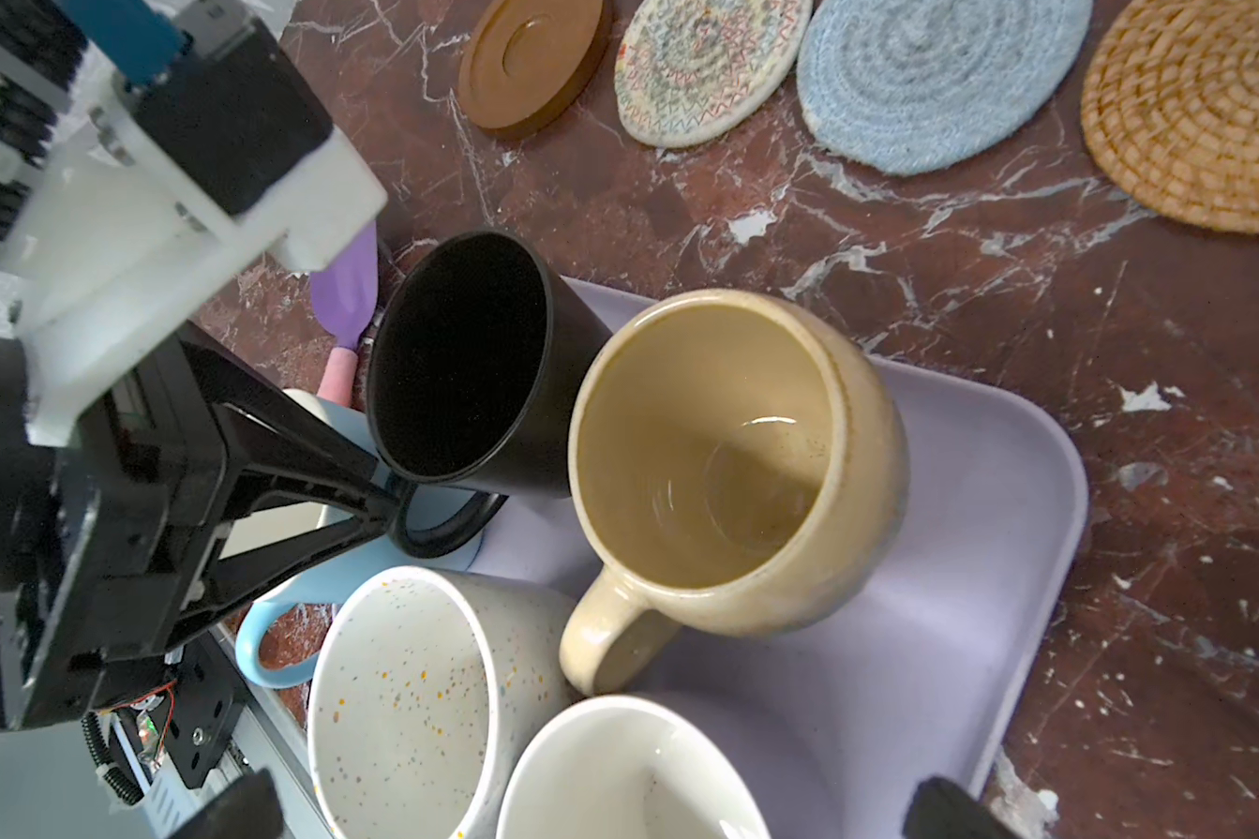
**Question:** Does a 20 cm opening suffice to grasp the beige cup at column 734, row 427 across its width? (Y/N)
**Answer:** Y

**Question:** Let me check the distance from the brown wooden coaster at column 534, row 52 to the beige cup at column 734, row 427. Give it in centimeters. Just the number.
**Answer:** 27.2

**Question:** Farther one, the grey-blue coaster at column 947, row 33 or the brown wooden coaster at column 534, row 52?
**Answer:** brown wooden coaster

